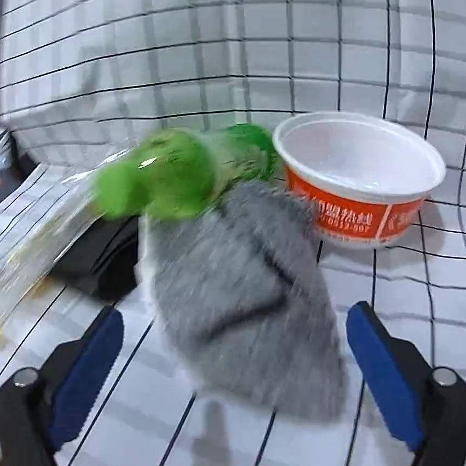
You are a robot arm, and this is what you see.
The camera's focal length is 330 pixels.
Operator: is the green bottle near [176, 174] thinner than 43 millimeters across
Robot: Nope
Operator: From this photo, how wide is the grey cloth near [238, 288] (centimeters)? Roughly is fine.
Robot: Probably around 8 centimeters.
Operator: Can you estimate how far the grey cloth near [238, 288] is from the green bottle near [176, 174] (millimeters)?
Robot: My estimate is 76 millimeters.
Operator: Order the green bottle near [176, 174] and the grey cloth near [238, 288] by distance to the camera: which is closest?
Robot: The grey cloth is nearer the lens.
